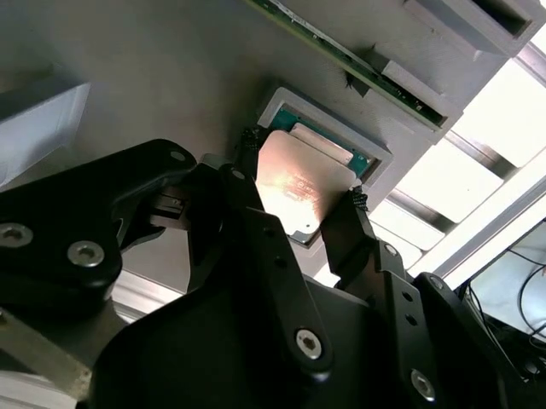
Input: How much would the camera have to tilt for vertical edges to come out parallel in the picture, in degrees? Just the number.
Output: 58
